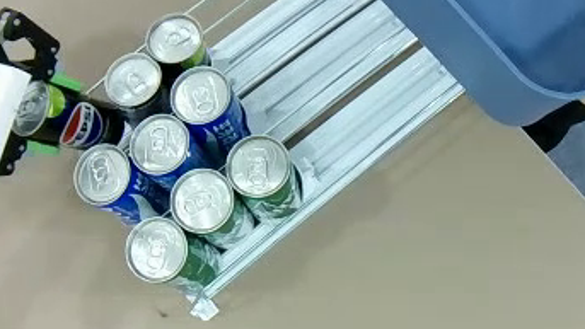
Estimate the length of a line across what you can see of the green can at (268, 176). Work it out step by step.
Real span: about 4.9 cm
Edges: (238, 191), (293, 164)
Span in pixels = sqrt((293 - 238)^2 + (191 - 164)^2) = 61 px
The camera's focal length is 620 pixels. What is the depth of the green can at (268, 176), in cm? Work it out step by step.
Distance from the camera = focal length * real span / span in pixels = 620 * 4.9 / 61 = 49.8 cm
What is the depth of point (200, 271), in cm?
52.6
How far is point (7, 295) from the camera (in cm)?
58.3
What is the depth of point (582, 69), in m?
0.430
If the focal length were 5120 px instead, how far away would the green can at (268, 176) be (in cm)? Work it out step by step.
Distance from the camera = focal length * real span / span in pixels = 5120 * 4.9 / 61 = 411.3 cm
